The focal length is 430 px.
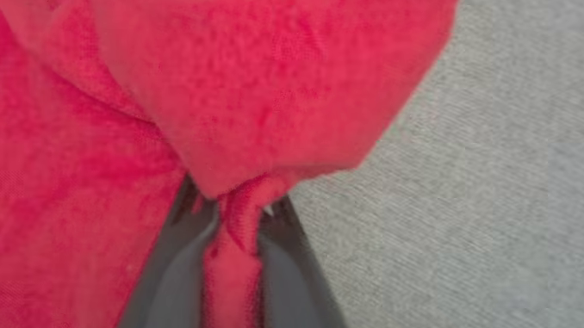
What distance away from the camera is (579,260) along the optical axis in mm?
192

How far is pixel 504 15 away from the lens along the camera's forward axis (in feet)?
0.692

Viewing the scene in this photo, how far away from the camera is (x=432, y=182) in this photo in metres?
0.190

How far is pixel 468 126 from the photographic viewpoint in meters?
0.197

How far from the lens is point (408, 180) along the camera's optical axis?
189 mm

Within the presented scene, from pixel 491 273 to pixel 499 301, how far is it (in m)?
0.011

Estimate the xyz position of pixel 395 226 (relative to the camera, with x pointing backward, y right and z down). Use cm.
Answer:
(-18.6, 4.1, 2.5)

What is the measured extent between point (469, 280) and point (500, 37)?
0.109 m

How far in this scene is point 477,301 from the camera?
185mm

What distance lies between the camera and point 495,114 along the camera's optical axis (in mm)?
199

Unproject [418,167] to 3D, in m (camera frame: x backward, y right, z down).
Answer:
(-0.191, 0.052, 0.001)

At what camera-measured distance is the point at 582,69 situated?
21.0cm

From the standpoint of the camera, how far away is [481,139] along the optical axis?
0.196 m

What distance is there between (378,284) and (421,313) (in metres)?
0.019

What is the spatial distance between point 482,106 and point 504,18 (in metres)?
0.047

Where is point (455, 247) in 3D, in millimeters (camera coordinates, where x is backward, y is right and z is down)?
(-187, 64, 33)
